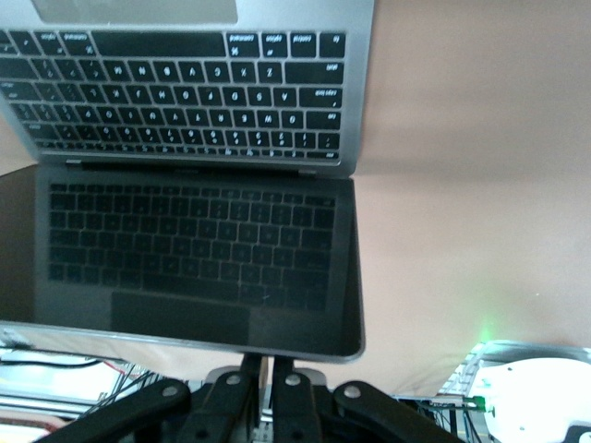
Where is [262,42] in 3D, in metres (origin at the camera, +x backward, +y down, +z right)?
(-0.234, -0.119, -0.023)

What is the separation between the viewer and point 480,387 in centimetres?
59.7

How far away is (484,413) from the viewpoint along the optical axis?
0.618 meters

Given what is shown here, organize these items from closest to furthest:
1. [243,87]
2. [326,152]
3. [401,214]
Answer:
1. [243,87]
2. [326,152]
3. [401,214]

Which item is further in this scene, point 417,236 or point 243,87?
point 417,236

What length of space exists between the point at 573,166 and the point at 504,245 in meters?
0.102

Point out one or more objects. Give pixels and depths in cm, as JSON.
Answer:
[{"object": "screen", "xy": [186, 268], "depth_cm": 23.4}]

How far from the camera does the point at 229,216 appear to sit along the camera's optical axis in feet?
0.946

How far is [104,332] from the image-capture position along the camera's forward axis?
17.9 centimetres

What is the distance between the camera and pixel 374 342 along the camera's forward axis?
54.6 cm

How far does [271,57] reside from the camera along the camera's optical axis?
0.791ft

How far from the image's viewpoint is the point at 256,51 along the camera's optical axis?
238 millimetres

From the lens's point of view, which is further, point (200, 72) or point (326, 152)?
point (326, 152)

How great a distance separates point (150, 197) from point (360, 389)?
10.31 inches

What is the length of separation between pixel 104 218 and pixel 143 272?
84 mm

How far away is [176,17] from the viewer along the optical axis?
0.227 metres

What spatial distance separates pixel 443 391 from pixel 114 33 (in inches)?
28.72

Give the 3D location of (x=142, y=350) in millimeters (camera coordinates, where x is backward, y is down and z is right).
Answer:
(-637, 229, -278)
